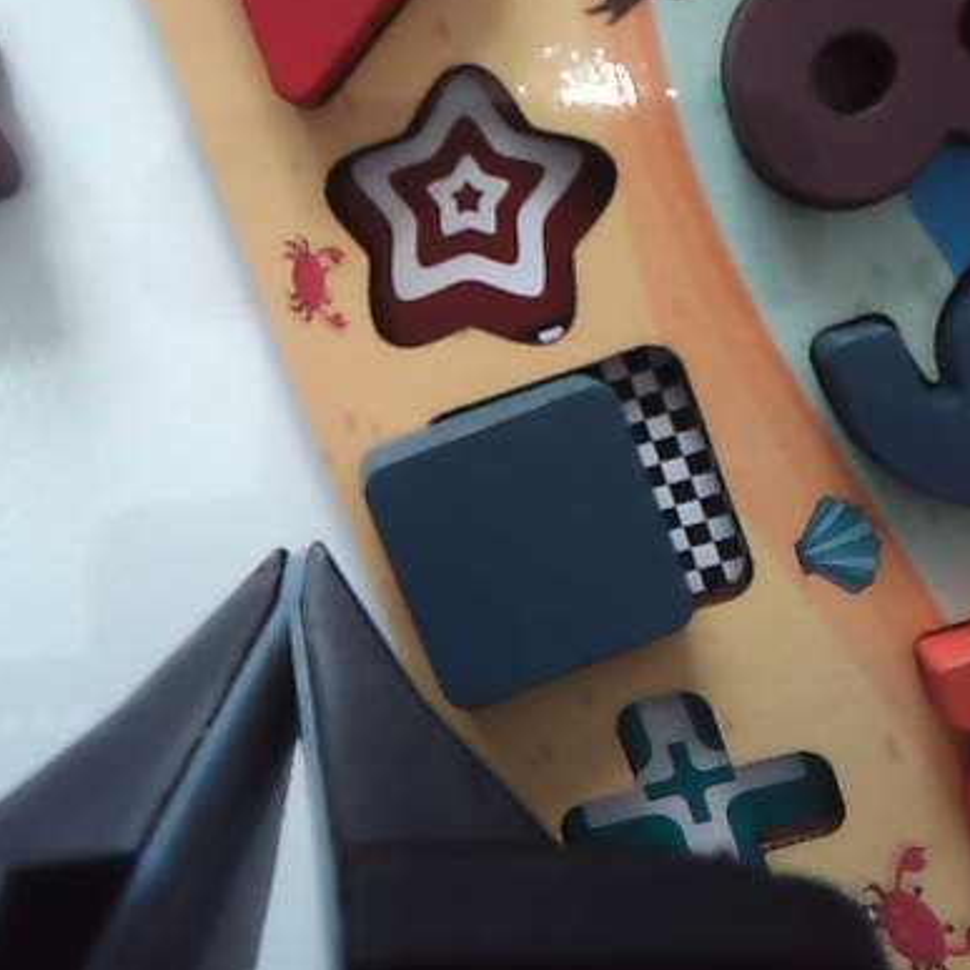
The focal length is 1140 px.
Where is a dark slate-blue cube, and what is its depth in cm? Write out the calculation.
Location: (515, 510)
Endpoints: (477, 409), (576, 664)
Apparent size = sqrt((576 - 477)^2 + (664 - 409)^2) = 274 px
Real size ≈ 3.3 cm
Distance = focal length * real size / apparent size = 1140 * 3.3 / 274 = 13.7 cm
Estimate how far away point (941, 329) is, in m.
0.134
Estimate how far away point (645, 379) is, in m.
0.147
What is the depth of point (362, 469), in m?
0.146
